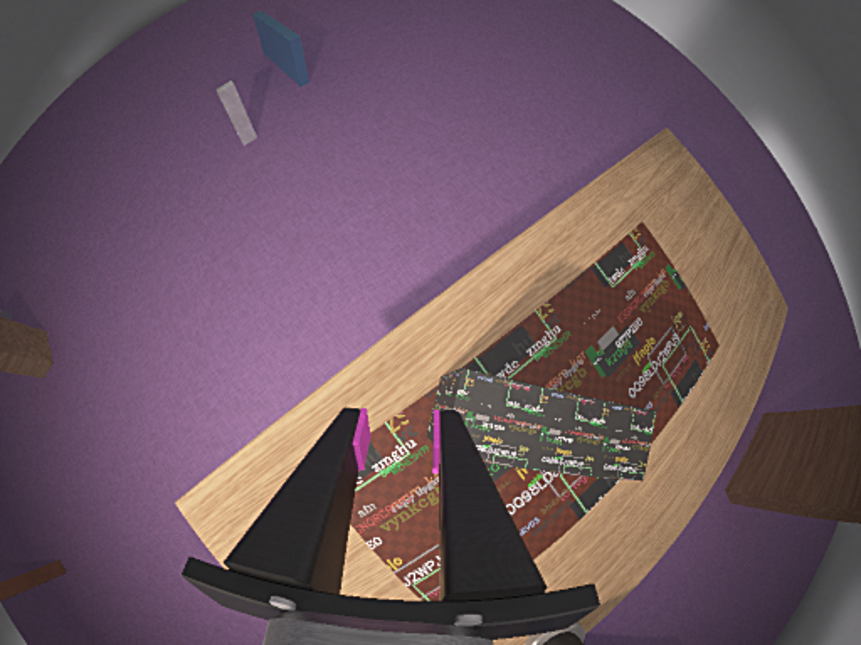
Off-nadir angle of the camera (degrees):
14 deg
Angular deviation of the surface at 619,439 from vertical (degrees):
90 deg
